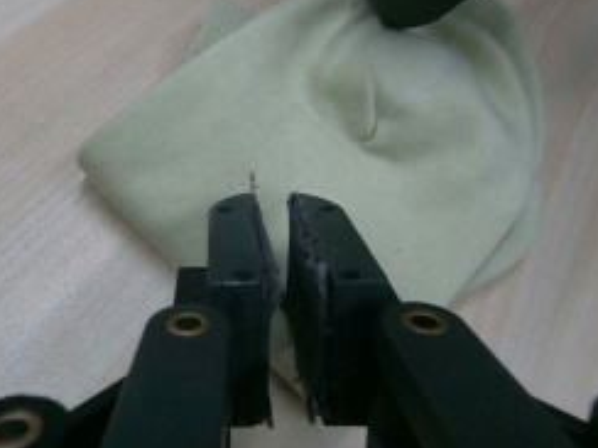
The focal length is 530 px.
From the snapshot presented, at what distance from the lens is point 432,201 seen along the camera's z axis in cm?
12.7

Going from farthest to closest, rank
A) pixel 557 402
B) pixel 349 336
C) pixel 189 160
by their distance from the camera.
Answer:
pixel 557 402, pixel 189 160, pixel 349 336

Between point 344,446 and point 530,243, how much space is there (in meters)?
0.074

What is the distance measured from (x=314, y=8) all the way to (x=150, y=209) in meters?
0.066

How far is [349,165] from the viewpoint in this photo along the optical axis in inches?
4.84

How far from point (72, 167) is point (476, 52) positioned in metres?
0.112

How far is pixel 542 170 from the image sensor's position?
16.4 centimetres

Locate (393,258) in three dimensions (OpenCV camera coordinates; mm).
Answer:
(20, 7, 118)

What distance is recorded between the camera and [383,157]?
0.415 feet

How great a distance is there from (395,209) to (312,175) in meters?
0.020

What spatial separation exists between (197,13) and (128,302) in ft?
0.298

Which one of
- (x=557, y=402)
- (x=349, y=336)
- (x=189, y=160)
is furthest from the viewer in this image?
(x=557, y=402)

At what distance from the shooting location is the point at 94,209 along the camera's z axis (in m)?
0.121

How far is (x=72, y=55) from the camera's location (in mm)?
137

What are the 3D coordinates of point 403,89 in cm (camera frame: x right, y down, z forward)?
(2.6, -3.4, 13.6)

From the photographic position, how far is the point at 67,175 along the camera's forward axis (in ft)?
0.403

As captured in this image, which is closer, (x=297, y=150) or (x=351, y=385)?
(x=351, y=385)

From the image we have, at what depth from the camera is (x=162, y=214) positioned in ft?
0.356

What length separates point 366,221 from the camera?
0.119 metres

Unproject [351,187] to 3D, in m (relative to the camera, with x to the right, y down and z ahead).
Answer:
(0.011, -0.008, 0.121)

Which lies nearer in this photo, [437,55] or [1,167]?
[1,167]

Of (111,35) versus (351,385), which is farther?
(111,35)
